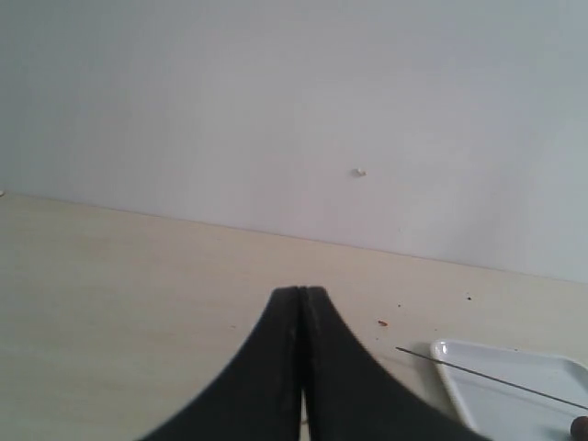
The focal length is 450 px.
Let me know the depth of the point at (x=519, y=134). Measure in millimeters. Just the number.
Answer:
660
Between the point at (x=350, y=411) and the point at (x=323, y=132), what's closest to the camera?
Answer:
point at (x=350, y=411)
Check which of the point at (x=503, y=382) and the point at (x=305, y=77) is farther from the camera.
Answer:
point at (x=305, y=77)
